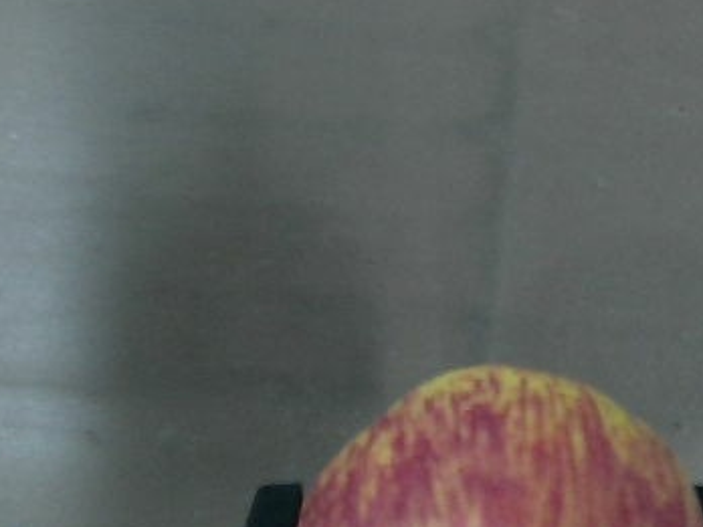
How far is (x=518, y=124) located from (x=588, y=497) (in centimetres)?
10.7

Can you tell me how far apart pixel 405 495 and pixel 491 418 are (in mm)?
15

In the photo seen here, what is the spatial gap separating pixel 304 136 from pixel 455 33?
3.9 cm

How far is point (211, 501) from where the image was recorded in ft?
0.742

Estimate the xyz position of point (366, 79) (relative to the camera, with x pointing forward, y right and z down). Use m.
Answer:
(0.201, 0.003, -0.039)

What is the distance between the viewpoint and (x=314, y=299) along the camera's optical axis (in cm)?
21.3

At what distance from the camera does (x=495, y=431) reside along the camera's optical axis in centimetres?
11.9

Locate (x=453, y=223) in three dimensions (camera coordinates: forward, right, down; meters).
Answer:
(0.206, 0.022, -0.009)

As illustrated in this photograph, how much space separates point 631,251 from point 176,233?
0.101 meters

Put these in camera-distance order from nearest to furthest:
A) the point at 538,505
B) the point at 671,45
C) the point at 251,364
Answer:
the point at 538,505 → the point at 671,45 → the point at 251,364

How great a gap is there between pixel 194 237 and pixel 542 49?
0.086 meters

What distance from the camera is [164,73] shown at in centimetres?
20.6

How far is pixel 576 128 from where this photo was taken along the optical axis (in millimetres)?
200

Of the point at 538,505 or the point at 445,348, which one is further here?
the point at 445,348

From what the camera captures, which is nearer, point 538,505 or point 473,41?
point 538,505

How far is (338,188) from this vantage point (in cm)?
20.7

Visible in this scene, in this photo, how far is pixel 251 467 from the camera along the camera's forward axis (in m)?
0.223

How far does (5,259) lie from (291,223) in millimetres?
66

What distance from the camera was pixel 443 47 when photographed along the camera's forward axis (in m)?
0.198

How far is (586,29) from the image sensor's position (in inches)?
7.67

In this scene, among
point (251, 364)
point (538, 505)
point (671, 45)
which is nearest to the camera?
point (538, 505)

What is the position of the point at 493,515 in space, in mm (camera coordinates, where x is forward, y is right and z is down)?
(109, 17, 29)

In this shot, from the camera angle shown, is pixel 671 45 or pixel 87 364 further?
pixel 87 364
